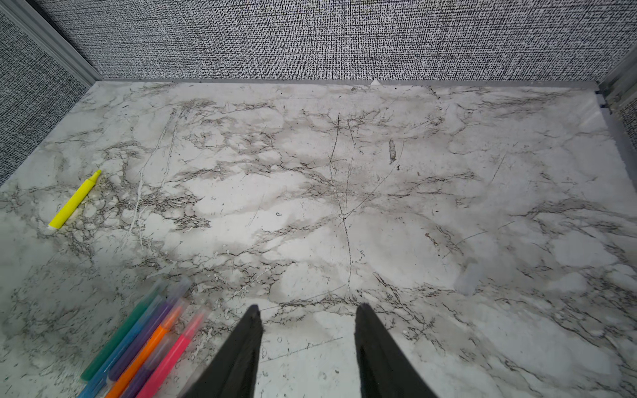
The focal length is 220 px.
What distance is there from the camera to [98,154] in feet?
1.58

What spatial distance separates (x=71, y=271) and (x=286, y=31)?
0.54 meters

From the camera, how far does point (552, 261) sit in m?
0.25

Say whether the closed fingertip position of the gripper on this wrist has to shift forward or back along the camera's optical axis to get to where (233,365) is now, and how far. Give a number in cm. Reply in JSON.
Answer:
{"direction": "back", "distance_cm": 3.1}

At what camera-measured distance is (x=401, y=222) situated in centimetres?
30.4

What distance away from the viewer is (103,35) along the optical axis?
0.56m

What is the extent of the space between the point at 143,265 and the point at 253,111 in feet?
1.05

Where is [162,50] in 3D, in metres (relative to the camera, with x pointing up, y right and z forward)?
(0.331, -0.367, 0.551)

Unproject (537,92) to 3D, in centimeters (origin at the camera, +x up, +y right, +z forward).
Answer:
(15.2, 36.8, 35.8)

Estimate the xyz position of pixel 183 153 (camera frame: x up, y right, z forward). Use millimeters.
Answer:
(74, -249, 437)

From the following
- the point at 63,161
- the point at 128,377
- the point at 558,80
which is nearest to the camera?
the point at 128,377

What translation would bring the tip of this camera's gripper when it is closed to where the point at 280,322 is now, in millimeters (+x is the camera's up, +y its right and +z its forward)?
(-98, -38, 179)

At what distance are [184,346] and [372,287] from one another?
0.24 metres

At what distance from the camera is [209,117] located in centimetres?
47.2

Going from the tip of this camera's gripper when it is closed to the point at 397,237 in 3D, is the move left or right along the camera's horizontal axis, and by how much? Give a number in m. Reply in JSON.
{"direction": "right", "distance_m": 0.115}

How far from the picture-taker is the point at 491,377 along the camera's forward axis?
0.22m

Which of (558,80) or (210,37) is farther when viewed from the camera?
(210,37)

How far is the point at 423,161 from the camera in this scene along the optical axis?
339 mm

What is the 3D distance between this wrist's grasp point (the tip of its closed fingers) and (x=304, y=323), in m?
0.20

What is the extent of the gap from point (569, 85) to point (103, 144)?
34.96 inches

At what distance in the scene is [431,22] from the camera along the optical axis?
1.210 ft

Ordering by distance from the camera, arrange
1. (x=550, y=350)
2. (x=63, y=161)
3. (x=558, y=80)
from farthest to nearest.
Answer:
(x=63, y=161) > (x=558, y=80) > (x=550, y=350)

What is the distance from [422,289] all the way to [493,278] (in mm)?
80

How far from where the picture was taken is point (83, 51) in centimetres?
61.9

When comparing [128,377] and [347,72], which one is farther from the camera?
[347,72]

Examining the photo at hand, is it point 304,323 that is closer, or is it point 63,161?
point 304,323

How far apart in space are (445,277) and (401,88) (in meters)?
0.32
